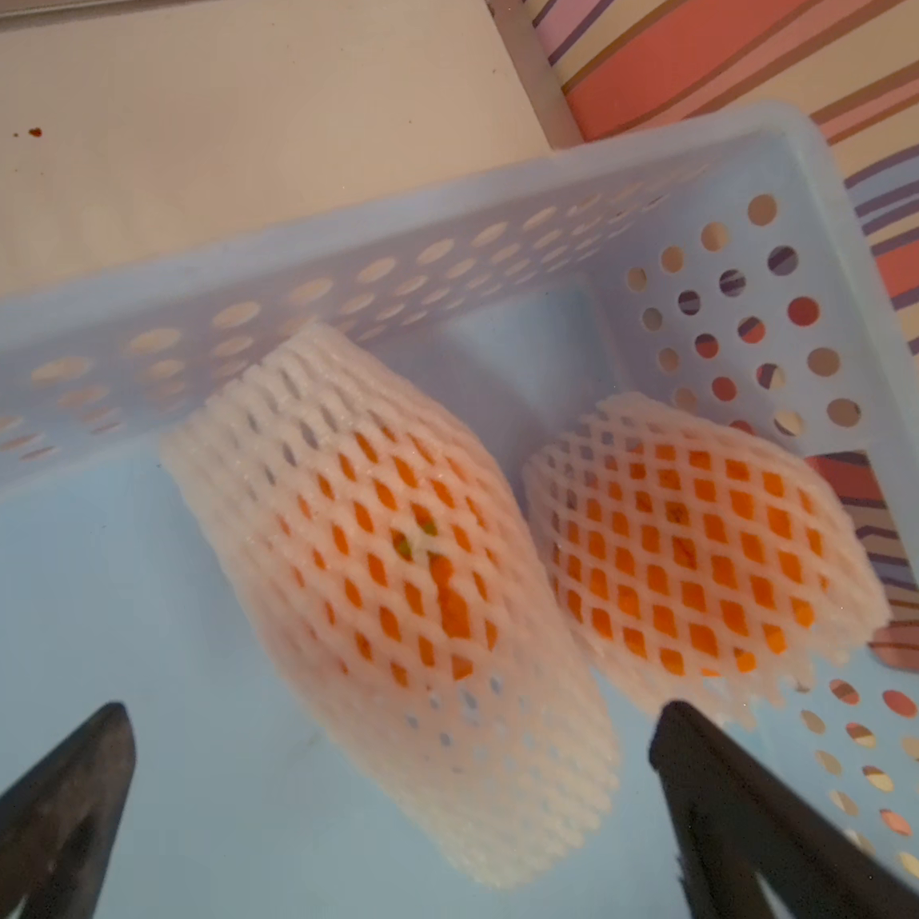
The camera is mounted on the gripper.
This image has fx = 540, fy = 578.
[request] How much farther forward along the gripper's axis is the basket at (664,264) than the fingertips? A rough figure will do.
[reply] 126 mm.
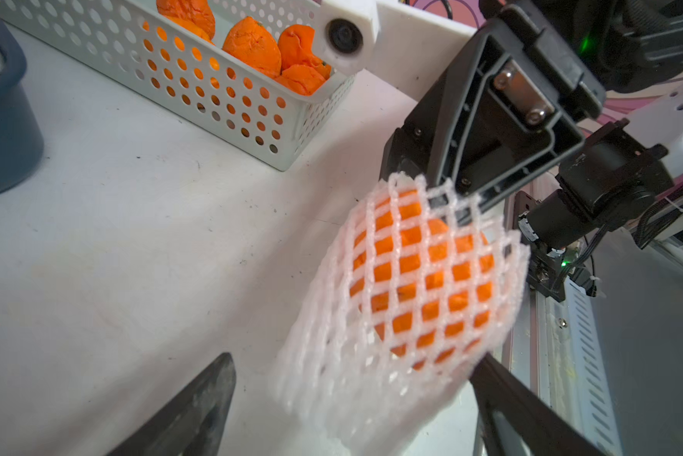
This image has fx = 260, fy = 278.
[request] How much farther forward along the gripper's axis is the mint perforated basket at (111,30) than the fingertips? A rough figure will do.
[reply] 190 mm.
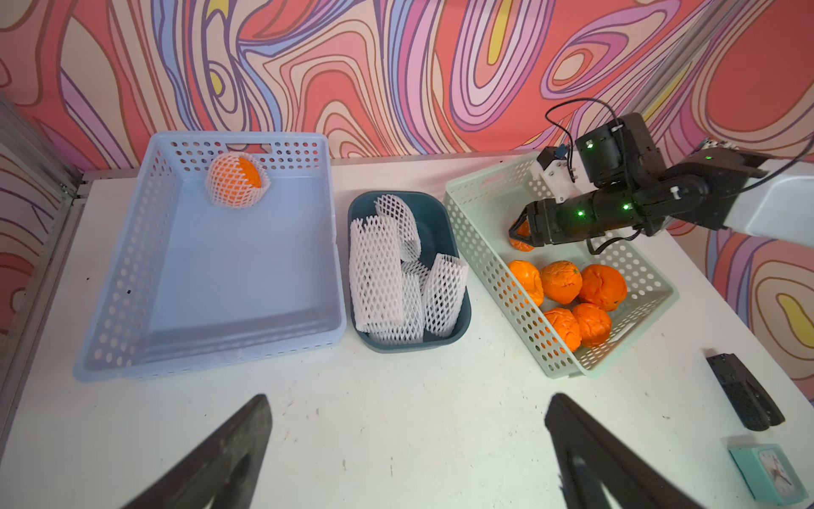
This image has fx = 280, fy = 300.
[request] How much farther forward along the gripper's axis is the pale blue basket at (221,289) than the fingertips? A rough figure will do.
[reply] 277 mm.
